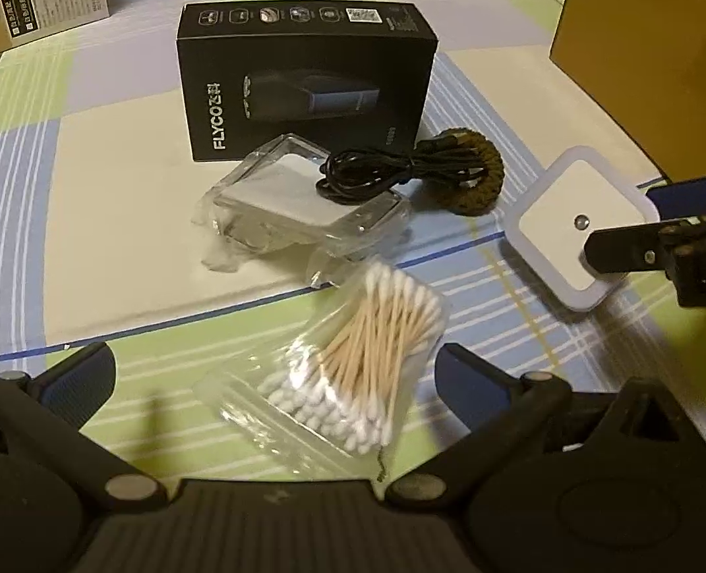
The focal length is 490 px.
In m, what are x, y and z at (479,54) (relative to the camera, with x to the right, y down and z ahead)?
(0.111, -0.188, 0.368)

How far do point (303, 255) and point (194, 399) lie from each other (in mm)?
86

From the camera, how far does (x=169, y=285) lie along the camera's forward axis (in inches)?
8.47

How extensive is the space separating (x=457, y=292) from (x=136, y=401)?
153 mm

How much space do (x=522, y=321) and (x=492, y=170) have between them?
0.081m

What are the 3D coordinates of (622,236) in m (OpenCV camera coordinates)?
(0.112, -0.017, 0.180)

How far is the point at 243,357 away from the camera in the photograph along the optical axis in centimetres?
20.2

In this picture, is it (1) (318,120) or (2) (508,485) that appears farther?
(1) (318,120)

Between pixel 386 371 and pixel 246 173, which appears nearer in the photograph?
pixel 386 371

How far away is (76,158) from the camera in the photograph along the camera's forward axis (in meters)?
0.251

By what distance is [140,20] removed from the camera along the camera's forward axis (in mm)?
348

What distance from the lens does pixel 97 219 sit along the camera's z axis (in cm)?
23.0

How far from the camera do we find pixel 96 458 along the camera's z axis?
65mm

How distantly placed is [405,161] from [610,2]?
0.792 ft

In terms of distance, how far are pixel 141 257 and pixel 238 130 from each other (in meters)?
0.085

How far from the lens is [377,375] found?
0.609 ft

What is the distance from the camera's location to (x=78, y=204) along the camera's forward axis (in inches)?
9.17

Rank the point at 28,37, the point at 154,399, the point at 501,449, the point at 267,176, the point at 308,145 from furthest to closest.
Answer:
1. the point at 28,37
2. the point at 308,145
3. the point at 267,176
4. the point at 154,399
5. the point at 501,449

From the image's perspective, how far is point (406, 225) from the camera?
0.829 feet

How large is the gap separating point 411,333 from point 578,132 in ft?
0.761

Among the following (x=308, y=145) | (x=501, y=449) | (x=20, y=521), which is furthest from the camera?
(x=308, y=145)

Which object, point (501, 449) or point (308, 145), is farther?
point (308, 145)

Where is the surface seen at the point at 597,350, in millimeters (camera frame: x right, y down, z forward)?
(123, 35, 224)
